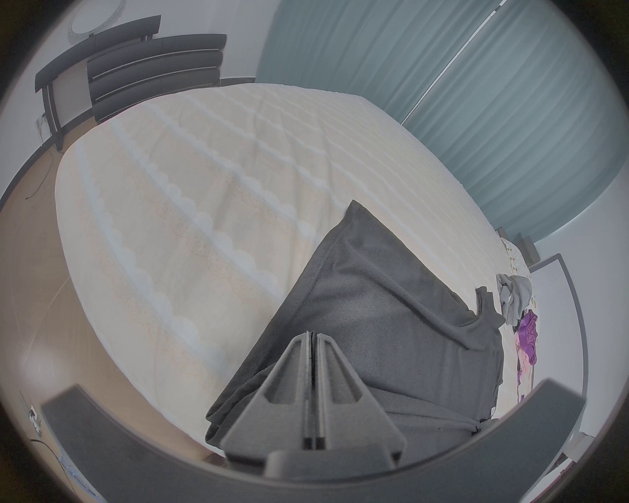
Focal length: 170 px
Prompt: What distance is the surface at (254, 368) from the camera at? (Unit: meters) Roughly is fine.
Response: Roughly 0.11 m.

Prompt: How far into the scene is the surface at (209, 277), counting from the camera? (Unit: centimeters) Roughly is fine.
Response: Roughly 13 cm.

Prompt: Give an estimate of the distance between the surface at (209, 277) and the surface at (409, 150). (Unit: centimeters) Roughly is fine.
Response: Roughly 79 cm.

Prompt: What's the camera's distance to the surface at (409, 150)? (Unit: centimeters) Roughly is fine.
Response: Roughly 58 cm.

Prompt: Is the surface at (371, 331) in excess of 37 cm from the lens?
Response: Nope.

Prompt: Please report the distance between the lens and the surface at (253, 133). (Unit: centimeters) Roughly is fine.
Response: Roughly 24 cm.

